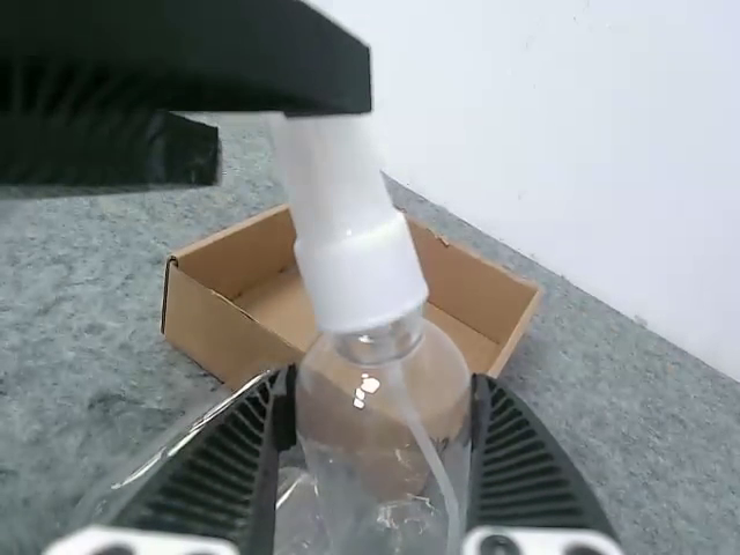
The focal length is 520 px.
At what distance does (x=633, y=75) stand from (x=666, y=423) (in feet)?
0.810

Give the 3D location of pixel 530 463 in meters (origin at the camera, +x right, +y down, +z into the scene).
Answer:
(0.028, 0.034, 0.098)

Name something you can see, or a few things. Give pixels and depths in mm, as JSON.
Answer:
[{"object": "bottle", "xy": [382, 452], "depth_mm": 116}]

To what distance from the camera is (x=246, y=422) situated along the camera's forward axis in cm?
11.0

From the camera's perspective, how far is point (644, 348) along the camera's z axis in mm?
408

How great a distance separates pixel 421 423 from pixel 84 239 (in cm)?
27.2

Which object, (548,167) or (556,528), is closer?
(556,528)

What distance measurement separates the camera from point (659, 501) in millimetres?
286

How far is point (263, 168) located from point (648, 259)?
0.327 meters

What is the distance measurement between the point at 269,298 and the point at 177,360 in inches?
2.90

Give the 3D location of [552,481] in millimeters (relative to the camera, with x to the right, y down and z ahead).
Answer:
(30, 36, 92)

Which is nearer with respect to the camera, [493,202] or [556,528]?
[556,528]

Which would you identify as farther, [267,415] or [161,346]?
[161,346]

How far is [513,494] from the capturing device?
0.092 meters

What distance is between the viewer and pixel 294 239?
336 mm

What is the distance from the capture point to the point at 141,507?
0.274 ft

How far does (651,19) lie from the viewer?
0.365 metres

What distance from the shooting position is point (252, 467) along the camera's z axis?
0.098 meters
